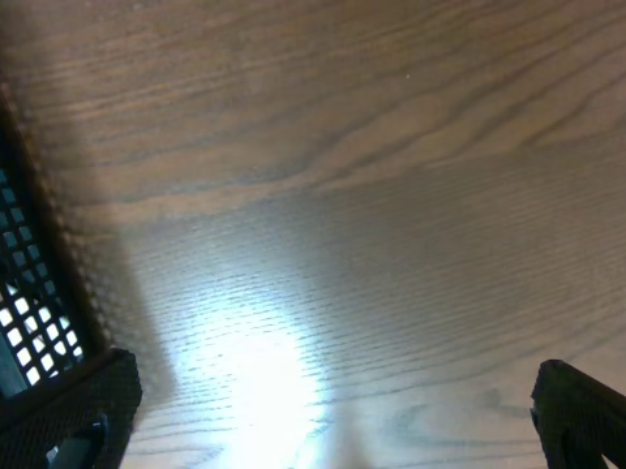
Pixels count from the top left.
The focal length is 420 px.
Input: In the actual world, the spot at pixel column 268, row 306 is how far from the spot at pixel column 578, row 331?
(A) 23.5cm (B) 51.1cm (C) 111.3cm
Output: A
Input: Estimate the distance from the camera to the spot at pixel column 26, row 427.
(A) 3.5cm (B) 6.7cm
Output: B
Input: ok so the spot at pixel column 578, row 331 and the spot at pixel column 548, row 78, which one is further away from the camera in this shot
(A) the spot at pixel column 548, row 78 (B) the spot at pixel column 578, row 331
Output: B
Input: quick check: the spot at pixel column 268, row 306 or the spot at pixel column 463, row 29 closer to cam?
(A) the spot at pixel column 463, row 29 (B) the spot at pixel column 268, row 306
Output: A
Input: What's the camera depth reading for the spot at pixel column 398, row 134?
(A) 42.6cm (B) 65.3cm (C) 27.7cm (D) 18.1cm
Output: C
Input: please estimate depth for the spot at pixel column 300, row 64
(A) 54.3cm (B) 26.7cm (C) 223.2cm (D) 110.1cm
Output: B
